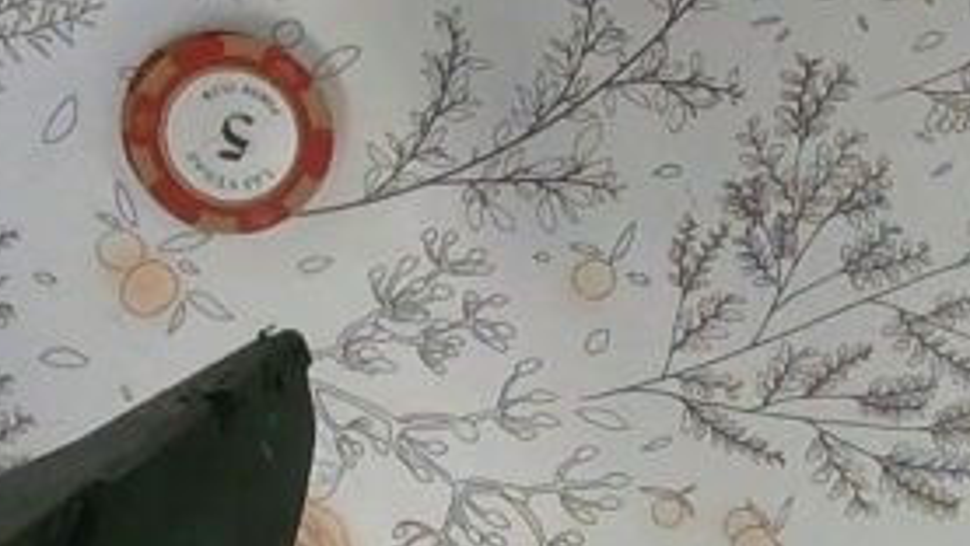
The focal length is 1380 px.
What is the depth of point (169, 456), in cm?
10.8
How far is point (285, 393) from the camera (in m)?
0.139
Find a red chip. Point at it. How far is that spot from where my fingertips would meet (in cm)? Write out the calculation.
Where the fingertips would meet: at (674, 374), depth ~ 14.9 cm
Red chip: at (225, 120), depth ~ 27.2 cm
Ahead = object depth - fingertip depth = 27.2 - 14.9 = 12.3 cm
Right of the fingertips ~ -9.1 cm
Down from the fingertips ~ -3.4 cm
Distance = sqrt(ahead**2 + right**2 + down**2) = sqrt(12.3**2 + (-9.1)**2 + (-3.4)**2) = 15.7 cm
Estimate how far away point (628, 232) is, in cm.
29.2
